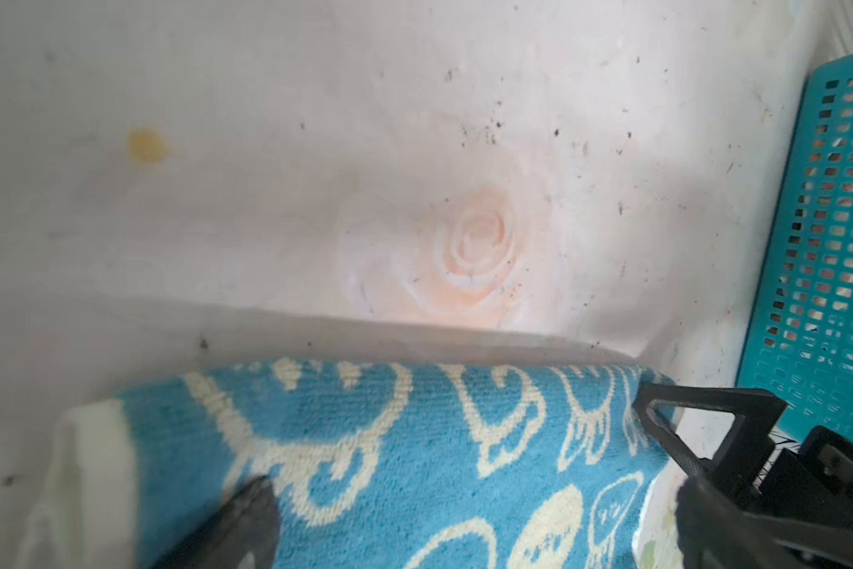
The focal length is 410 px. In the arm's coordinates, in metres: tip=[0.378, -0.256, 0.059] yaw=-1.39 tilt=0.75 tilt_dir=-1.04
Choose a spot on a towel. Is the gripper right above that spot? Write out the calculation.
Towel: pixel (459, 484)
Going straight down, the gripper lands at: (414, 452)
Error right in the picture: about 0.018 m
Error up in the picture: about -0.020 m
Picture right, in the arm's axes = (cos(yaw), sin(yaw)) = (cos(-1.39), sin(-1.39)) = (0.180, -0.984)
Picture up, in the arm's axes = (-sin(yaw), cos(yaw)) = (0.984, 0.180)
Move = error right * picture right + error up * picture up = 0.018 * (0.180, -0.984) + (-0.020) * (0.984, 0.180) = (-0.016, -0.021) m
Target = tip + move = (0.378, -0.256) + (-0.016, -0.021) = (0.362, -0.277) m
Length of the move = sqrt((-0.016)^2 + (-0.021)^2) = 0.026 m
Lined up (within 0.02 m)? 0.026 >= 0.02, so no
